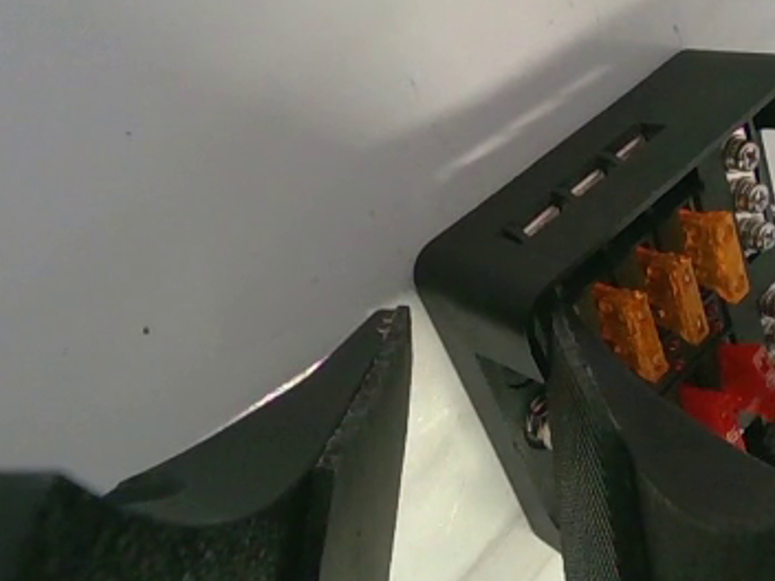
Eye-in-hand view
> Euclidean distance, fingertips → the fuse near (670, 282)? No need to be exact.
Something like 0.04 m.
